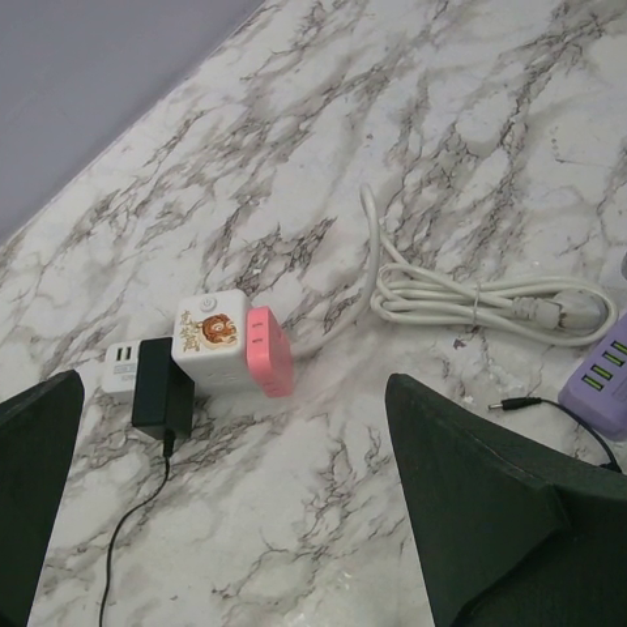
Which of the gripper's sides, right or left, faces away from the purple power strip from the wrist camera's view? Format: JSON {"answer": "left"}
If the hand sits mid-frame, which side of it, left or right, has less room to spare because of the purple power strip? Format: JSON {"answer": "right"}
